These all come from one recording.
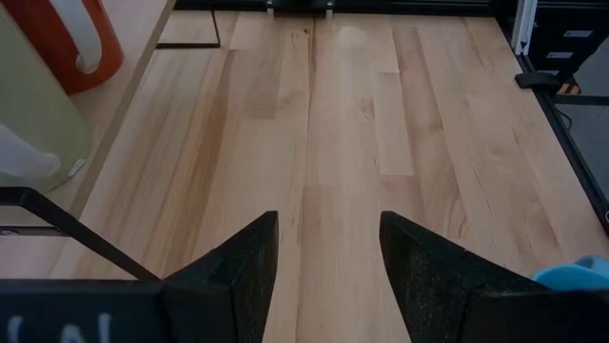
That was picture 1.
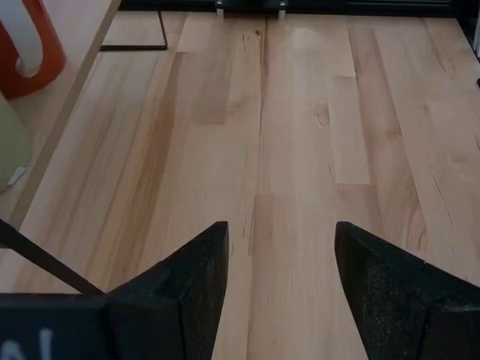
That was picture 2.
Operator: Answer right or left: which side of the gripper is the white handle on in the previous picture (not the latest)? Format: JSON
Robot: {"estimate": "left"}
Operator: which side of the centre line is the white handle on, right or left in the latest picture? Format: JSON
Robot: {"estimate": "left"}
